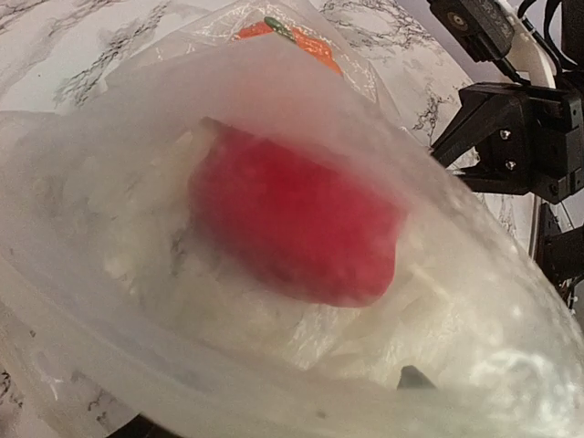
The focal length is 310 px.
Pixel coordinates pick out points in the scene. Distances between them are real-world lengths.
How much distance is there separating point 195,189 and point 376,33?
29.1 centimetres

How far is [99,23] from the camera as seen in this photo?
0.517ft

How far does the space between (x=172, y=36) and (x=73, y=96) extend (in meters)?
0.084

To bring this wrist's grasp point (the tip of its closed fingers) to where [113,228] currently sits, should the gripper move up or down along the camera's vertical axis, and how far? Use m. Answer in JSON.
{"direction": "up", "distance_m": 0.052}

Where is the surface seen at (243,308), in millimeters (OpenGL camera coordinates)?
(-26, -40, -144)

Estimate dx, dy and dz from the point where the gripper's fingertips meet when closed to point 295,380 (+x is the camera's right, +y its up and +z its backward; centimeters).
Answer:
(-0.2, -2.5, -5.0)

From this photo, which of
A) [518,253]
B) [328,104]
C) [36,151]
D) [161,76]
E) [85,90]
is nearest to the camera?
[36,151]

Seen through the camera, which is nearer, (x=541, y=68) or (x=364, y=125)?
(x=541, y=68)

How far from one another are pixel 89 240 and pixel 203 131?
8.5 centimetres

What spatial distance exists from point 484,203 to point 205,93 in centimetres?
28.1

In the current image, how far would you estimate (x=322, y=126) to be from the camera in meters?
0.207

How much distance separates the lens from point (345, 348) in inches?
6.34

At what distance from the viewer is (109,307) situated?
116mm

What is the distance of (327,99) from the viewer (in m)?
0.218

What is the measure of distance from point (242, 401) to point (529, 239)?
1.237ft

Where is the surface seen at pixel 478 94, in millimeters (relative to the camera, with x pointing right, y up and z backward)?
(122, 88, -171)

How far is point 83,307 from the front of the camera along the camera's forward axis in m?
0.110

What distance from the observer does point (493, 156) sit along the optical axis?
6.73 inches

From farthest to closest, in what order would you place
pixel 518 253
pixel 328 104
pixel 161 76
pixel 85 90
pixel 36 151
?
pixel 518 253
pixel 328 104
pixel 161 76
pixel 85 90
pixel 36 151

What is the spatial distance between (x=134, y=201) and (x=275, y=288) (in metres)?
0.083

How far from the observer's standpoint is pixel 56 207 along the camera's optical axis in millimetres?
115

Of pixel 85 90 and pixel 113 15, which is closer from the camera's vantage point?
pixel 85 90

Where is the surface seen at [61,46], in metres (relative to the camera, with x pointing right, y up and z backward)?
(-0.159, 0.121, -0.141)

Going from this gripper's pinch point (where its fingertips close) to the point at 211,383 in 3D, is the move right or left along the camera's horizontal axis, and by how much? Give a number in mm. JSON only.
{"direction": "left", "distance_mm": 41}

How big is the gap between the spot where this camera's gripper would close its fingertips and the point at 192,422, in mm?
38

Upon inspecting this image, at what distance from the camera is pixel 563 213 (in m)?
0.420
